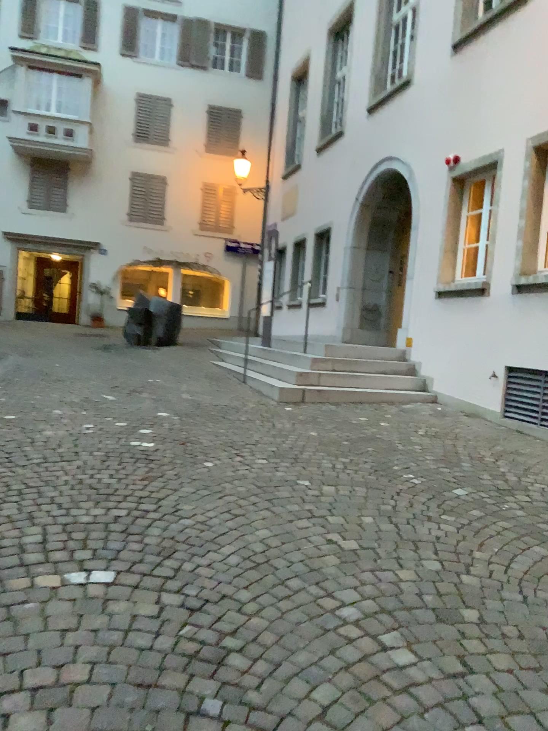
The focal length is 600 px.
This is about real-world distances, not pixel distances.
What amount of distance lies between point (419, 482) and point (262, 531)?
146 cm

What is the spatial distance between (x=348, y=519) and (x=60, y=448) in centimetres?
216

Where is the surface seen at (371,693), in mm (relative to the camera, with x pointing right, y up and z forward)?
(327, -1121, 2010)

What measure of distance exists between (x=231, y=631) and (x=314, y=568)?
2.19 ft

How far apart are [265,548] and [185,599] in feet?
2.09

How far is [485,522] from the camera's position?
3.57 metres

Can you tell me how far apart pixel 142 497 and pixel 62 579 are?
1058 mm

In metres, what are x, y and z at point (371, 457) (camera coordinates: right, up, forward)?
(0.77, -0.78, 4.76)

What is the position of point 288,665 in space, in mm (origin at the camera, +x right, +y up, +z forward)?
(54, -1078, 2113)

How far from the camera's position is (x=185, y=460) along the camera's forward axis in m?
4.36

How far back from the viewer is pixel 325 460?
15.1 feet

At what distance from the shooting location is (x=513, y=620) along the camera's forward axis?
8.24 ft

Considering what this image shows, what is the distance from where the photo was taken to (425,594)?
2676 millimetres

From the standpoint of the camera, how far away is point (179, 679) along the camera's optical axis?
6.49 ft

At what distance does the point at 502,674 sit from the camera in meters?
2.16

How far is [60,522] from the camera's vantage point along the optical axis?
3.10 m

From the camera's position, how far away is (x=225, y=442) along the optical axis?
16.0ft
